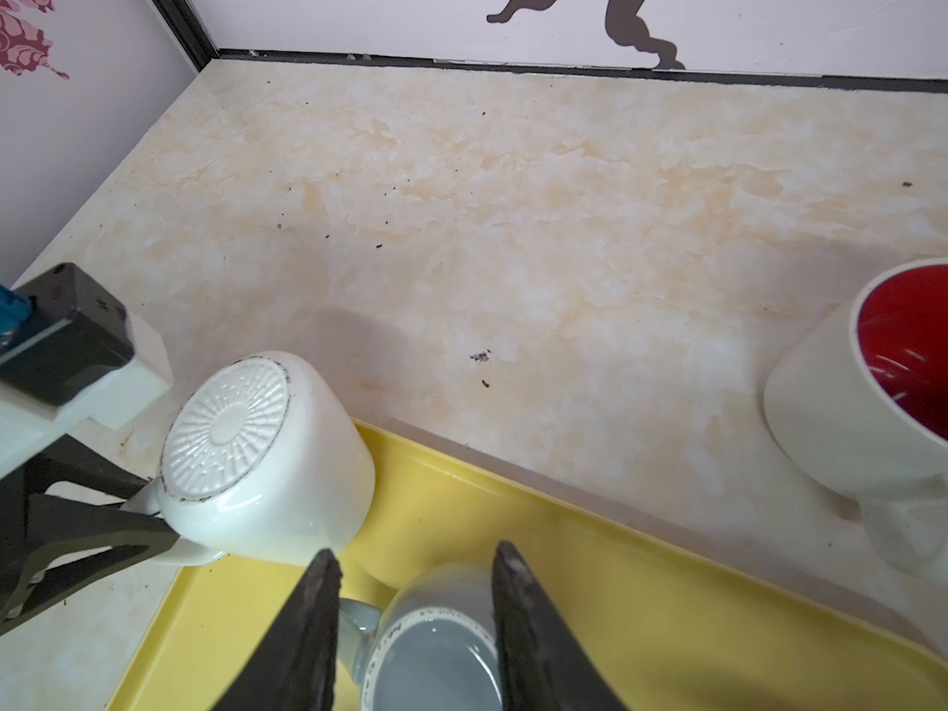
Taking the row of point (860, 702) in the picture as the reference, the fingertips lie above it.
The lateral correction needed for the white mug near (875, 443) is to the right.
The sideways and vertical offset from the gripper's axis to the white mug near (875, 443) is 18.7cm right and 2.4cm down.
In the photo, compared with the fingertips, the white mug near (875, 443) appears higher.
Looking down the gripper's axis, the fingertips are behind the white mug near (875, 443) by 7.2cm.
